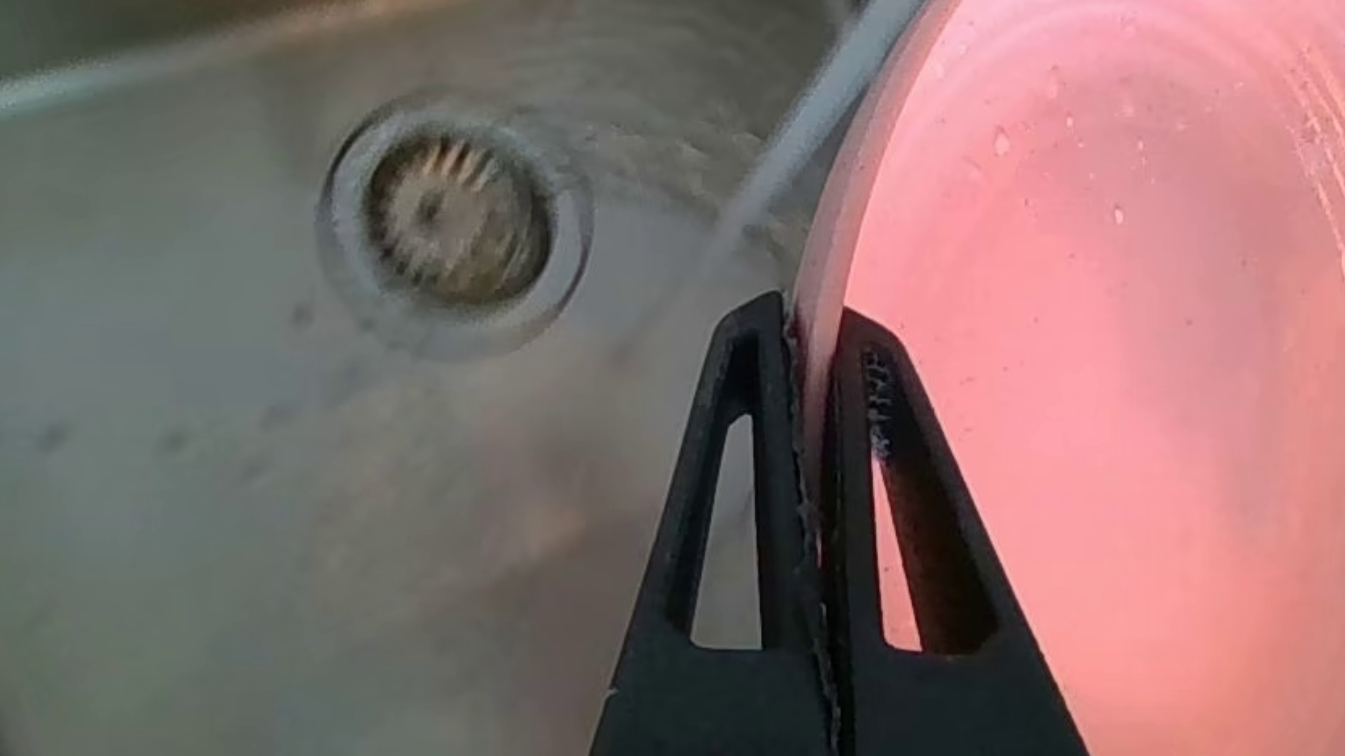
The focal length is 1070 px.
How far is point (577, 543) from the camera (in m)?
0.463
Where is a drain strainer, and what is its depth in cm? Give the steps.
Location: (455, 202)
Edges: (323, 202), (584, 259)
Size in the image = sqrt((584 - 323)**2 + (259 - 202)**2) = 267 px
Actual size ~ 11.6 cm
Distance = focal length * actual size / size in the image = 1070 * 11.6 / 267 = 46.5 cm
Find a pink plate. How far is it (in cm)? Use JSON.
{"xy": [1159, 226], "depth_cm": 19.0}
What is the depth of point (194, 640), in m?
0.404
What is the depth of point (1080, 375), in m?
0.182
